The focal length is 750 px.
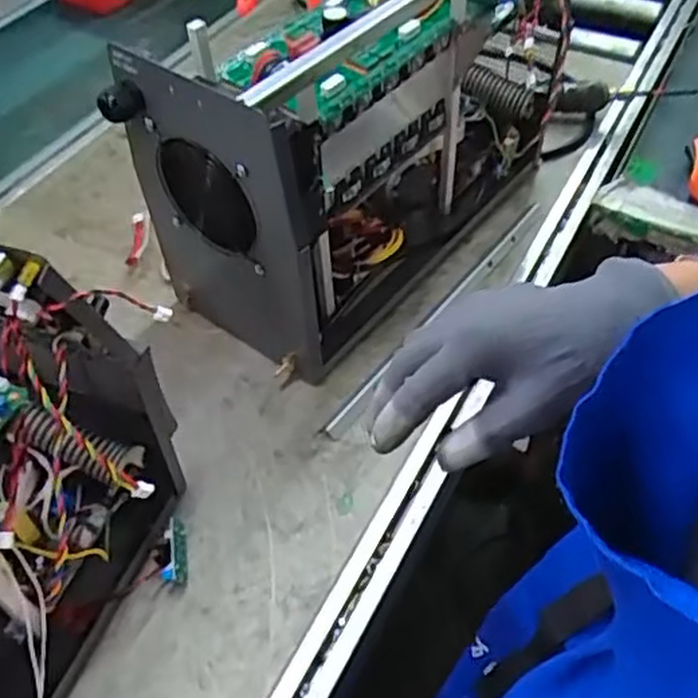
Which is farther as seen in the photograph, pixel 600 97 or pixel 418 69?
pixel 600 97

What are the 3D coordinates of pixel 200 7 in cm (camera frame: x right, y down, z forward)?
(-27.7, -64.0, 142.2)

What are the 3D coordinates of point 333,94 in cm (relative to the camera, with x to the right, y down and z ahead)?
(-1.3, -21.5, 63.7)

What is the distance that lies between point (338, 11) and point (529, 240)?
342 mm

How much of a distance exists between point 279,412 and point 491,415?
0.38m

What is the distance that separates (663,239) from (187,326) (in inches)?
21.85

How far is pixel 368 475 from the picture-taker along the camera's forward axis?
0.69m

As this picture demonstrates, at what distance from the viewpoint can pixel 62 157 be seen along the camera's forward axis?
1.03m

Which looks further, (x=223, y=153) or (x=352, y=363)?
(x=352, y=363)

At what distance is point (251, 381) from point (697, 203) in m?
0.56

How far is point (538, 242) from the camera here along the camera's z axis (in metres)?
0.88

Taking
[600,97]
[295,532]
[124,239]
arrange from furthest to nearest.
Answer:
[600,97] → [124,239] → [295,532]

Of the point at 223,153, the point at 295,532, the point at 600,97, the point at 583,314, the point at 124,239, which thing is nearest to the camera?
the point at 583,314

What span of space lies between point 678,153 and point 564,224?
18.2 cm

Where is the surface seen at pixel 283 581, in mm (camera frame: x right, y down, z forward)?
(-54, 193, 625)

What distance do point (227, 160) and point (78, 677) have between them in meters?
0.41

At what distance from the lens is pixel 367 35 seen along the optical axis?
24.11 inches

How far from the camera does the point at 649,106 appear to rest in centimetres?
101.6

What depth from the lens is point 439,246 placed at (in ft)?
2.83

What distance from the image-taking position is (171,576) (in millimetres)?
615

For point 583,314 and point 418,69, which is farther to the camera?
point 418,69

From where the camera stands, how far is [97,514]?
641 mm

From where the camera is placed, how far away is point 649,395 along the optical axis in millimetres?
286
